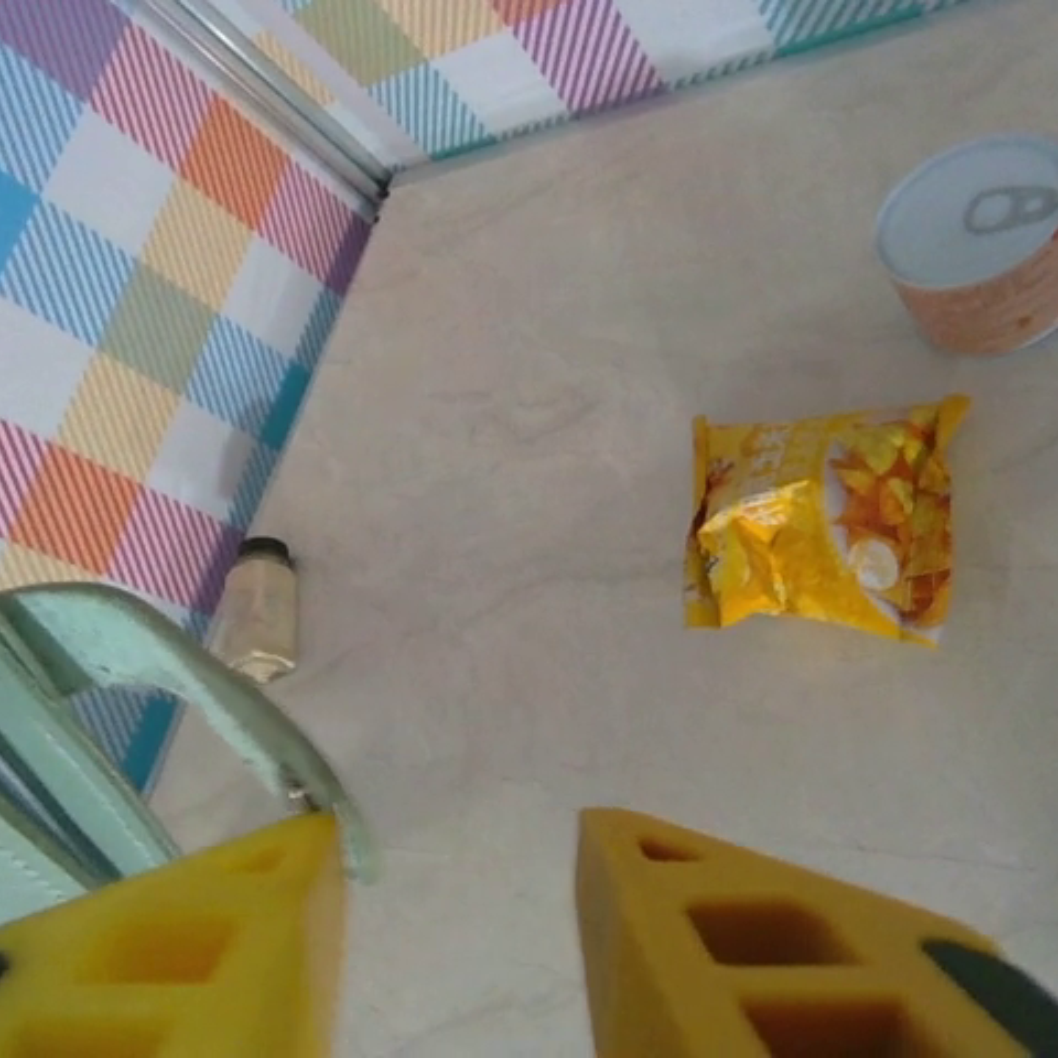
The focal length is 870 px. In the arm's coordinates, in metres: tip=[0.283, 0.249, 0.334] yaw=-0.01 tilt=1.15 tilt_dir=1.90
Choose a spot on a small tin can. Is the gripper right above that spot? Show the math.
Small tin can: at (984, 243)
Spot straight below the gripper: (1003, 1012)
Error right in the image ≈ 0.093 m, after correcting for the viewing angle (in raw pixels, the point is left of the landing spot)
Error up in the image ≈ 0.273 m
Image right, in the arm's axes = (cos(yaw), sin(yaw)) = (cos(-0.01), sin(-0.01)) = (1.000, -0.010)
Image up, in the arm's axes = (-sin(yaw), cos(yaw)) = (0.010, 1.000)
Move = error right · image right + error up · image up = 0.093 · (1.000, -0.010) + 0.273 · (0.010, 1.000) = (0.096, 0.272) m
New position = tip + move = (0.283, 0.249) + (0.096, 0.272) = (0.379, 0.521) m
Distance to move = √(0.096² + 0.272²) = 0.288 m
Lined up (within 0.02 m)? 0.288 ≥ 0.02, so no
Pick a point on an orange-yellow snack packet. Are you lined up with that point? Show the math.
Orange-yellow snack packet: at (829, 525)
Spot straight below the gripper: (1003, 1012)
Error right in the image ≈ 0.003 m
Error up in the image ≈ 0.170 m
Image right, in the arm's axes = (cos(yaw), sin(yaw)) = (cos(-0.01), sin(-0.01)) = (1.000, -0.010)
Image up, in the arm's axes = (-sin(yaw), cos(yaw)) = (0.010, 1.000)
Move = error right · image right + error up · image up = 0.003 · (1.000, -0.010) + 0.170 · (0.010, 1.000) = (0.005, 0.170) m
New position = tip + move = (0.283, 0.249) + (0.005, 0.170) = (0.288, 0.419) m
Distance to move = √(0.005² + 0.170²) = 0.170 m
Lined up (within 0.02 m)? 0.170 ≥ 0.02, so no
